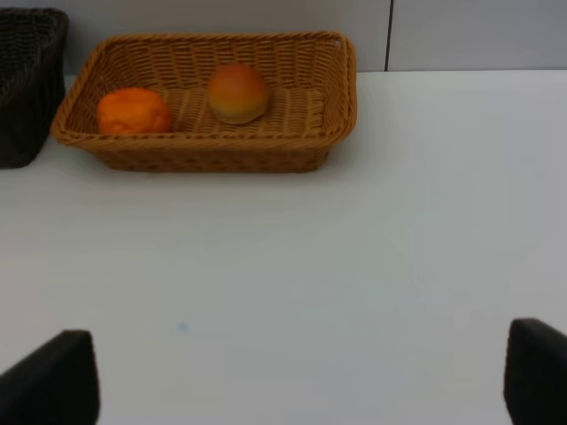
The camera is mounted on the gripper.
For the quickest grab of the tangerine at column 133, row 110, should the gripper parked at the left or right edge of the picture be used?

left

Which of the tan basket at column 307, row 68 or the tangerine at column 133, row 110 would be the wrong answer to 'which is bigger in real life?'

the tangerine

